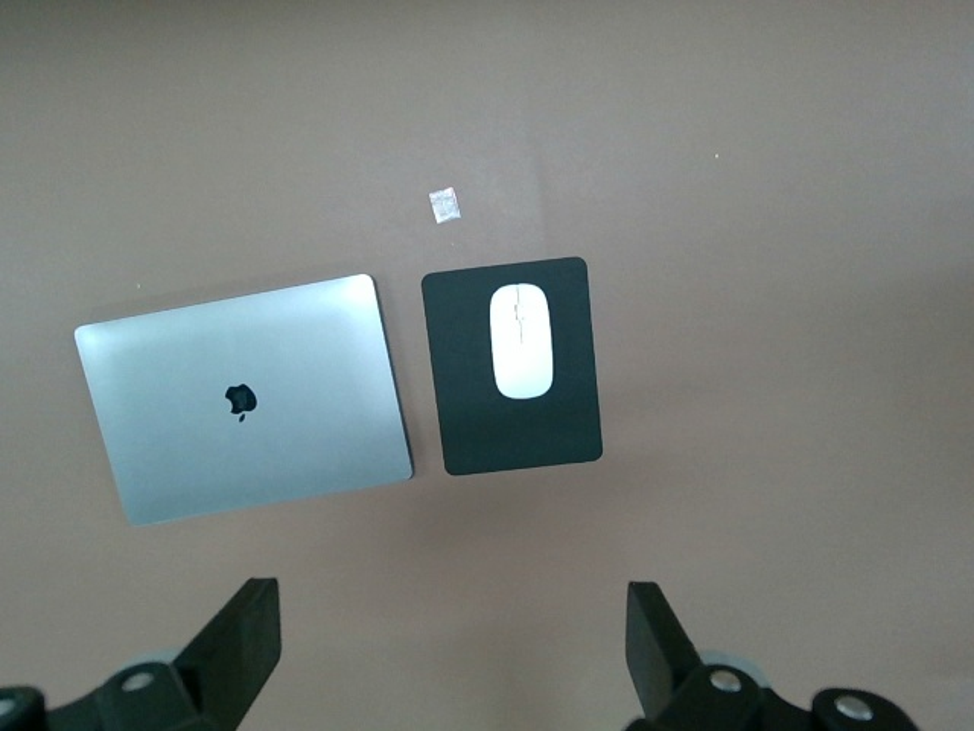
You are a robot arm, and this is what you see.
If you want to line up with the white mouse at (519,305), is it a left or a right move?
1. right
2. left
1

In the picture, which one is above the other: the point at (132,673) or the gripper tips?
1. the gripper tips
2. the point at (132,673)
1

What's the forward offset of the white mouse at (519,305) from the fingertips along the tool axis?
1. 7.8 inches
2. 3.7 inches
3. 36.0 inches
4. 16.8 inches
4

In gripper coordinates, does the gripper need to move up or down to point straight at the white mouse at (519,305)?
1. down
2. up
2

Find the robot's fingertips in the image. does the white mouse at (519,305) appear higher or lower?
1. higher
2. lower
1

